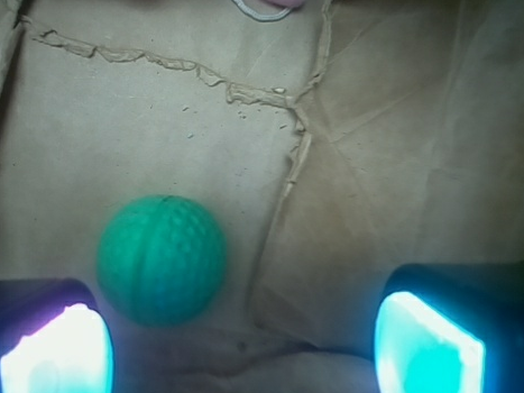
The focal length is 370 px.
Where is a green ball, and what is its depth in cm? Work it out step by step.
Pixel: (161, 253)
Endpoints: (161, 197), (161, 325)
Span in the image = 325 - 197 = 128 px
Physical span ≈ 3.7 cm
Depth = focal length * physical span / span in the image = 370 * 3.7 / 128 = 10.7 cm
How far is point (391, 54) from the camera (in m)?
0.13
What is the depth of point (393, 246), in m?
0.14
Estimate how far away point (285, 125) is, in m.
0.14
